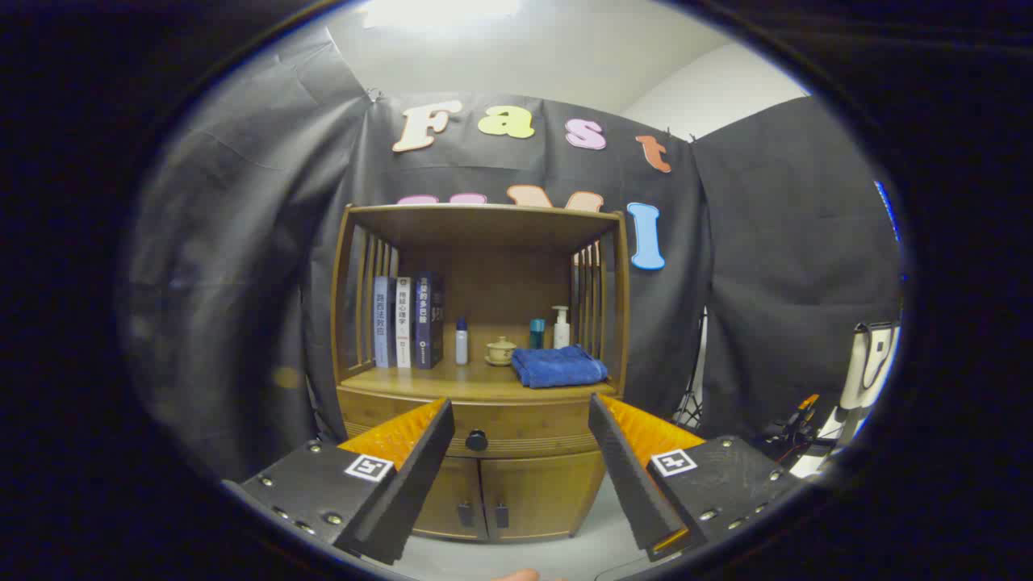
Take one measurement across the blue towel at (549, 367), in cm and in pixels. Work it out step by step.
Physical size ≈ 18.1 cm
Edge pixels: (515, 369), (603, 364)
Size in the image = √((603 − 515)² + (369 − 364)²) = 88 px
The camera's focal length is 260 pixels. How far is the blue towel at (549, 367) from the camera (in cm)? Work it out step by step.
Distance = focal length × physical size / size in the image = 260 × 18.1 / 88 = 53.5 cm
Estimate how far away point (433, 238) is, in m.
0.645
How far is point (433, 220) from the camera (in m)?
0.519
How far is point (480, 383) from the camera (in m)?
0.514
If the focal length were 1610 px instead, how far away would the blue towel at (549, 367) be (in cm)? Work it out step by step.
Distance = focal length × physical size / size in the image = 1610 × 18.1 / 88 = 331.1 cm
